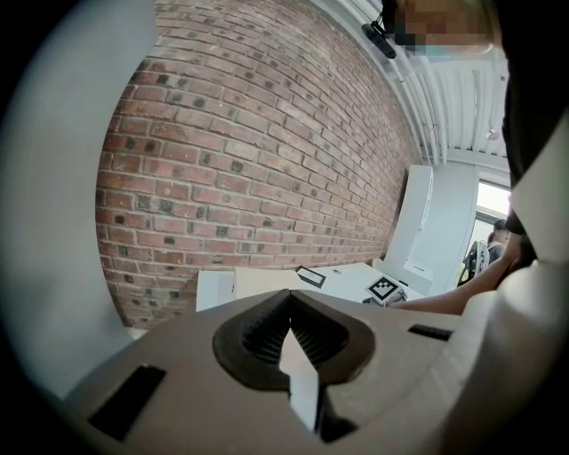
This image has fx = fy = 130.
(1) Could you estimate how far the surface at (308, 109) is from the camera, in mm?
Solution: Roughly 479 mm from the viewpoint.
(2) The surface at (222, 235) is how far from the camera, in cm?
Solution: The camera is 47 cm from the surface at (222, 235).
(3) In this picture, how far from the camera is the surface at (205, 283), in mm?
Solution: Its depth is about 406 mm.
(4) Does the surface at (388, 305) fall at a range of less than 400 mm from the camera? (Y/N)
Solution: Y.
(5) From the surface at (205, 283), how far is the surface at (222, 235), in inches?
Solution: 7 in
